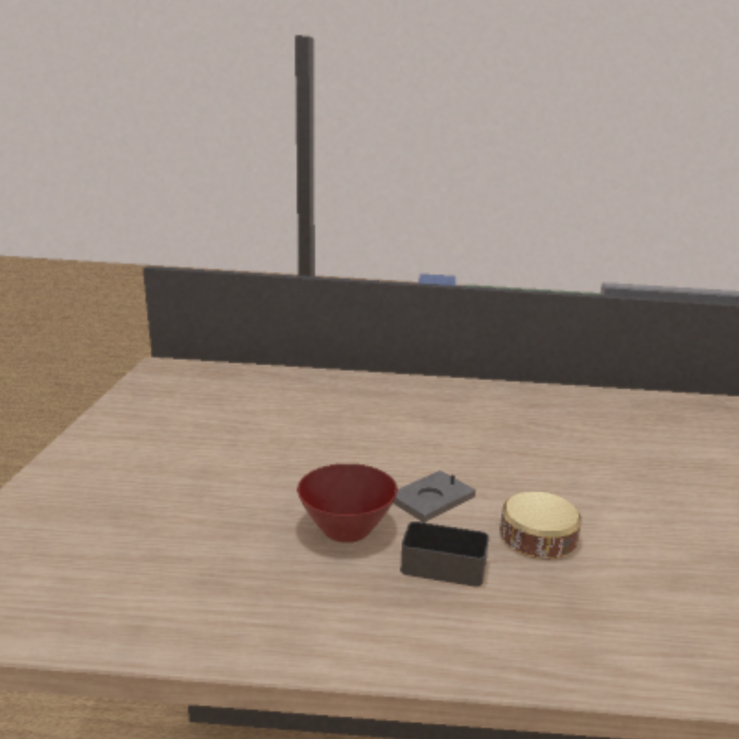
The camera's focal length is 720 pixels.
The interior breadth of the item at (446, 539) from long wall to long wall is 4.4 cm.
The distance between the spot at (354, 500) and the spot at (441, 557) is 14.8 cm.
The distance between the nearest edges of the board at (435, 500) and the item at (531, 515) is 5.7 cm.
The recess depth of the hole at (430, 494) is 0.6 cm.
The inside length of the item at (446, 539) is 8.0 cm.
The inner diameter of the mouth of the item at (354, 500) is 10.2 cm.
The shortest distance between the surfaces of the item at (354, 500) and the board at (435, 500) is 3.5 cm.
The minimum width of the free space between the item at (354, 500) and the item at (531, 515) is 11.6 cm.
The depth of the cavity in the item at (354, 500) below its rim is 4.9 cm.
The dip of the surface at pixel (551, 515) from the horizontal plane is 0°.
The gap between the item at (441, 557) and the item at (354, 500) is 2.6 cm.
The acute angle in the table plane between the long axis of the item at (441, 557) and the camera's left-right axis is 14°.
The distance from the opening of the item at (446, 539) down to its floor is 3.1 cm.
